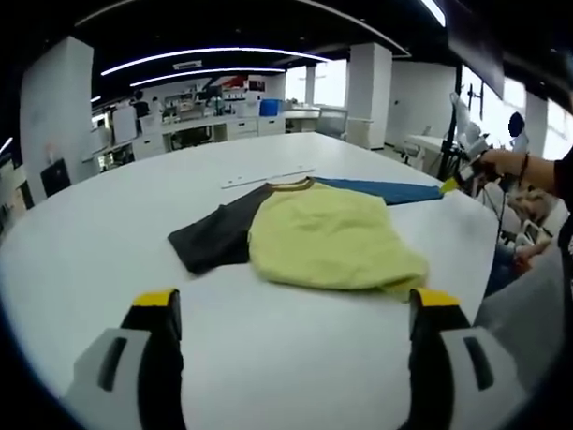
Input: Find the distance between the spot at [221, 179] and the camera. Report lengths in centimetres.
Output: 54.9 centimetres
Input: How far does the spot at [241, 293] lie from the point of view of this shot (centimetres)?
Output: 23.8 centimetres
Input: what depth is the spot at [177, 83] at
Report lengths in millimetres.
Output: 4745 millimetres
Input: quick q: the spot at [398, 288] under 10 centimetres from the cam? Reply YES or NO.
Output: NO
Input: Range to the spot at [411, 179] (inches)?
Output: 23.5 inches
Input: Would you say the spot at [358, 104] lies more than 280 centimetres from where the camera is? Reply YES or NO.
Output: YES
